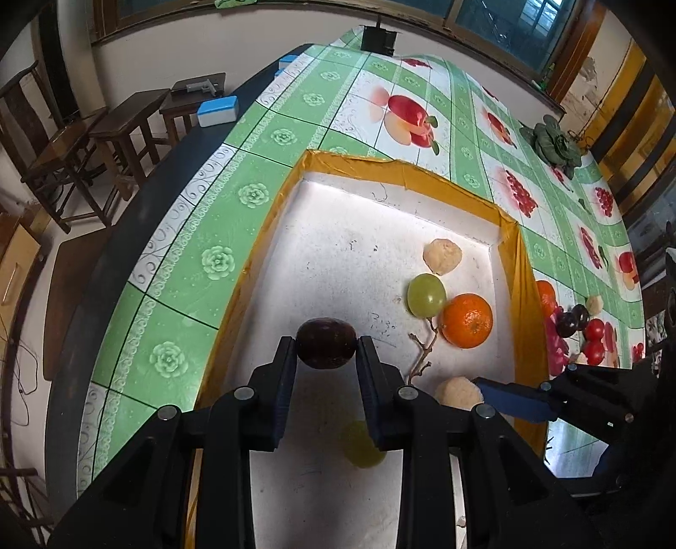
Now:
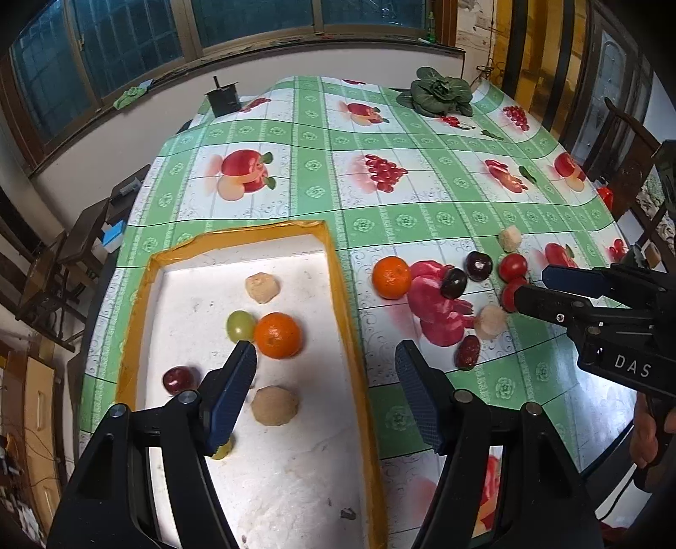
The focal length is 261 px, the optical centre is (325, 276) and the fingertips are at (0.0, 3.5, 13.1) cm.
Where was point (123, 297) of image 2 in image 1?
[225, 185]
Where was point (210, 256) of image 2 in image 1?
[386, 190]
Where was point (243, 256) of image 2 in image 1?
[420, 209]
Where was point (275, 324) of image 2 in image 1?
[479, 309]
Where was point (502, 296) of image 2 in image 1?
[584, 350]
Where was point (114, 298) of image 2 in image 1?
[210, 180]
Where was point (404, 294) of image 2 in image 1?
[545, 318]
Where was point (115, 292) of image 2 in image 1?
[214, 173]
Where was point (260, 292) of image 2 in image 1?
[448, 262]
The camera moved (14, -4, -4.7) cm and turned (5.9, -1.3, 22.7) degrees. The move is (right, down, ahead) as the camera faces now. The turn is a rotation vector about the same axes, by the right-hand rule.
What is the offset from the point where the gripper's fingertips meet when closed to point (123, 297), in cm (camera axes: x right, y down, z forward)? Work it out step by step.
In image 1: (225, 185)
Lens distortion: too large to triangulate
Estimated depth ≈ 22.6 cm
Right of the camera ≈ -22.5 cm
Down from the camera ≈ 2.4 cm
Offset = (right, down, depth) − fingertips = (-22.5, 2.4, 22.6) − (0.0, 3.5, 13.1) = (-22.5, -1.1, 9.5) cm
Would the fingertips close on that exact spot? no
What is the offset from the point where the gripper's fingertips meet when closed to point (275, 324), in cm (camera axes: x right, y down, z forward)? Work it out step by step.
In image 1: (479, 309)
Lens distortion: too large to triangulate
Estimated depth ≈ 18.4 cm
Right of the camera = (x − centre x) × depth ÷ focal length = (275 − 325) × 18.4 ÷ 261 = -3.5 cm
Down from the camera = (y − centre y) × depth ÷ focal length = (324 − 276) × 18.4 ÷ 261 = 3.4 cm
Offset = (right, down, depth) − fingertips = (-3.5, 3.4, 18.4) − (0.0, 3.5, 13.1) = (-3.5, -0.1, 5.3) cm
Would the fingertips close on that exact spot? no
